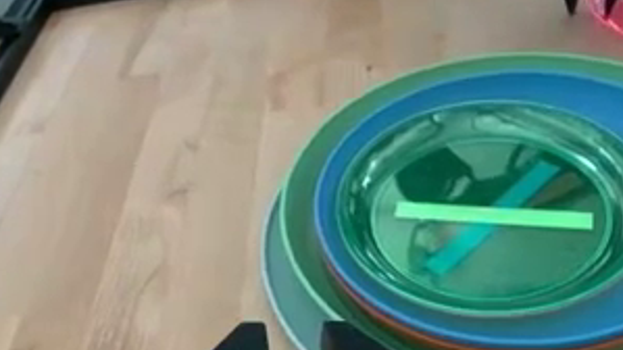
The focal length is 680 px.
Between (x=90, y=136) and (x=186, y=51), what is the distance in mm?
131

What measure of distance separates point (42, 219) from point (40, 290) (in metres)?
0.073

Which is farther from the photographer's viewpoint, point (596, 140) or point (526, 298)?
point (596, 140)

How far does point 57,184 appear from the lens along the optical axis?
49.7 centimetres

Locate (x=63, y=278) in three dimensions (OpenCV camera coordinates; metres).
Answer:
(-0.161, 0.066, 0.418)

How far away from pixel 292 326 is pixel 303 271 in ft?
0.098

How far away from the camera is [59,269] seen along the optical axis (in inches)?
16.76

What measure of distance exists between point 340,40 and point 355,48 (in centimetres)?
2.1

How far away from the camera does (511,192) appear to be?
1.283 feet

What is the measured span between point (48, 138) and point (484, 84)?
1.124 feet

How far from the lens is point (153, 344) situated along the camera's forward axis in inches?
14.46

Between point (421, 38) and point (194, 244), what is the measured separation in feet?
0.877

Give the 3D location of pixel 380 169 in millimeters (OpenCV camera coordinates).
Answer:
(38, -2, 400)

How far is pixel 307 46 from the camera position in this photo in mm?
592

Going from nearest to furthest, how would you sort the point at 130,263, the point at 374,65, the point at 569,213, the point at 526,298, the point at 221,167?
the point at 526,298 < the point at 569,213 < the point at 130,263 < the point at 221,167 < the point at 374,65

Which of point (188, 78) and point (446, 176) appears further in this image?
point (188, 78)

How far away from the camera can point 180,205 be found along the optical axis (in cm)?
46.0

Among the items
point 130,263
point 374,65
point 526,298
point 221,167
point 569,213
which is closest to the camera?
point 526,298

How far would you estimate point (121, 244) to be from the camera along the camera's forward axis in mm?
436

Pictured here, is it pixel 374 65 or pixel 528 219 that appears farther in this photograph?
pixel 374 65

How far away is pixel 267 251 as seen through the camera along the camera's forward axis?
0.393 meters

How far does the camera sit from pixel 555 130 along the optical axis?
406 mm

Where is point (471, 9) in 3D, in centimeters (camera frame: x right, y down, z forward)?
(13.0, -13.5, 59.5)
